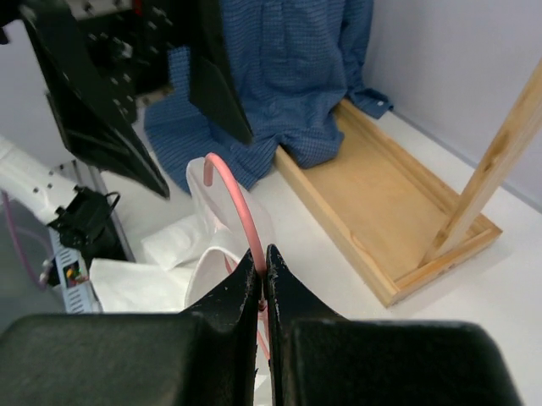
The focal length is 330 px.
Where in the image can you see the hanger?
(235,193)

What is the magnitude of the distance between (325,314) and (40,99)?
0.82 meters

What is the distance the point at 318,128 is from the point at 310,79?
0.433 ft

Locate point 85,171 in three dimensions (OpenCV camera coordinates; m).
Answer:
(-0.441, -0.082, 0.781)

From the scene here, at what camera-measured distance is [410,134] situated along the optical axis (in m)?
0.80

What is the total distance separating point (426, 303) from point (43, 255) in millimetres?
704

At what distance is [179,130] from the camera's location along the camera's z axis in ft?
2.38

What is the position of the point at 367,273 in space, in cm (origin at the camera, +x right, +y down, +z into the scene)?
(15.8, 11.2, 54.6)

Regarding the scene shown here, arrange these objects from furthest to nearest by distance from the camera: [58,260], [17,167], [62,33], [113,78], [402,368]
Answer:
[58,260], [17,167], [113,78], [62,33], [402,368]

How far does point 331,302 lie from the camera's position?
21.57 inches

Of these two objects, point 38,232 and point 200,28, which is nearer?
point 200,28

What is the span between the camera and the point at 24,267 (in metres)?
0.62

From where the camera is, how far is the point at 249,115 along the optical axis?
774 millimetres

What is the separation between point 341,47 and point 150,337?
87.5cm

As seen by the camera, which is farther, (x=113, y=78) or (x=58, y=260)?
(x=58, y=260)

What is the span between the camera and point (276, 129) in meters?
0.72

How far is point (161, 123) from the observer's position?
2.278ft

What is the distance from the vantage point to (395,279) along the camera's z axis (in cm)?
56.2
